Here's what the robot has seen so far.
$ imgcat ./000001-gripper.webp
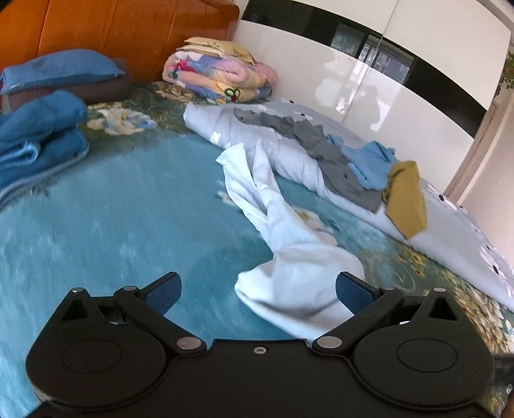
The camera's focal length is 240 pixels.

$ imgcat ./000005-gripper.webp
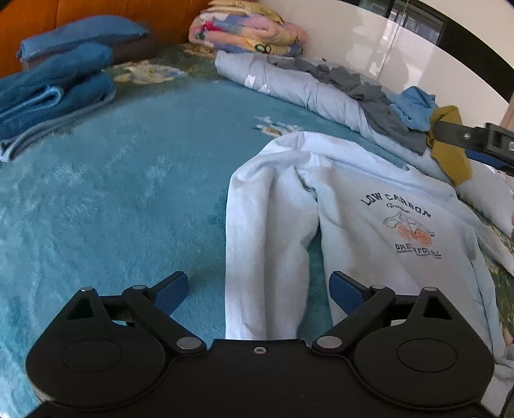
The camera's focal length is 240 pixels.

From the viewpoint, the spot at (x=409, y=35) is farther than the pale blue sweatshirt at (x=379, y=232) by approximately 83.0 cm.
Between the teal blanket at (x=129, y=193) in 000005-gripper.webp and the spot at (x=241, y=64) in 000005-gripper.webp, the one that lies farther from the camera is the spot at (x=241, y=64) in 000005-gripper.webp.
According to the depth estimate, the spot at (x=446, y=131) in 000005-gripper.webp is 41.4 cm from the camera.
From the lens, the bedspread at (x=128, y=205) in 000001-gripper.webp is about 31.2 cm away.
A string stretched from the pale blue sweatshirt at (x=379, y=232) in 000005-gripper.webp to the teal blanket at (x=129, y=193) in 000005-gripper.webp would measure 26.4 cm.
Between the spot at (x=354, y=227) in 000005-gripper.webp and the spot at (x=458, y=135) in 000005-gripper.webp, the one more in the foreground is the spot at (x=354, y=227) in 000005-gripper.webp.
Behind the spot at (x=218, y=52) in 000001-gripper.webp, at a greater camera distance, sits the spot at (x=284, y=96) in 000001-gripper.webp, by 79.5 cm.
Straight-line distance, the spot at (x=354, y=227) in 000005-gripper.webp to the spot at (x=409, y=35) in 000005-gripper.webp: 178.7 cm.
